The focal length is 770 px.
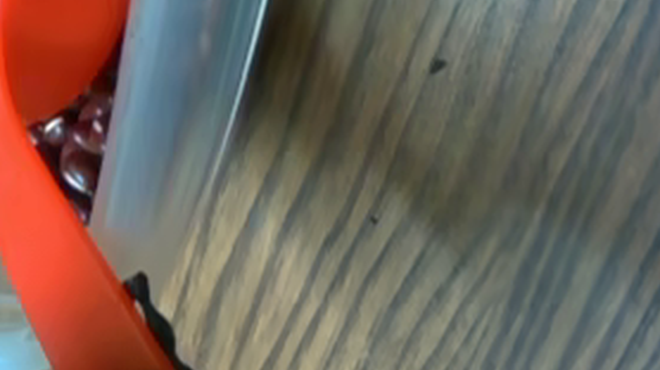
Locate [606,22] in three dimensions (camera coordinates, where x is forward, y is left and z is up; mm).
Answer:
(143, -45, 27)

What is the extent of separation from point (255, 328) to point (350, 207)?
0.042 metres

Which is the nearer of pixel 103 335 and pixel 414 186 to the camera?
pixel 103 335

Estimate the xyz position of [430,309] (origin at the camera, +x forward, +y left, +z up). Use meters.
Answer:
(0.173, -0.021, -0.027)

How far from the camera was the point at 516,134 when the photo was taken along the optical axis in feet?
0.505

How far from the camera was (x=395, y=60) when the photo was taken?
15.5 cm

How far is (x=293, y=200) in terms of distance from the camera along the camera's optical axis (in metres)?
0.172

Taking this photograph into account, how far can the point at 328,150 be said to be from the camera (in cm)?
16.6

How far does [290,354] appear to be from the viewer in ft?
0.618

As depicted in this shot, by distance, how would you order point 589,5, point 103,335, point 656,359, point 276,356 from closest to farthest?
point 103,335 < point 589,5 < point 656,359 < point 276,356

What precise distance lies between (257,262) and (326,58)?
52mm

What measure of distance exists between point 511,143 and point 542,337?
4.2cm

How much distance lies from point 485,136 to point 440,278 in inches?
1.28

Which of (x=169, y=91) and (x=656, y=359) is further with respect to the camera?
(x=656, y=359)

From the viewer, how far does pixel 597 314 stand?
16.3 centimetres

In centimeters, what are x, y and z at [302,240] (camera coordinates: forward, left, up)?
(17.6, 0.7, -1.3)

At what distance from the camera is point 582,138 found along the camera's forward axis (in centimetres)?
15.1

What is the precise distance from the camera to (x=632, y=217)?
154 millimetres

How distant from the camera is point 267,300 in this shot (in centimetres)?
18.4

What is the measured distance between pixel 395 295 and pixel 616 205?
1.85 inches

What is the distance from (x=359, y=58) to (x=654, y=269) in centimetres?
6.7

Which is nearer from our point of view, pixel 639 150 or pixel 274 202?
pixel 639 150

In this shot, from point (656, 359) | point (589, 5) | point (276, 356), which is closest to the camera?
point (589, 5)
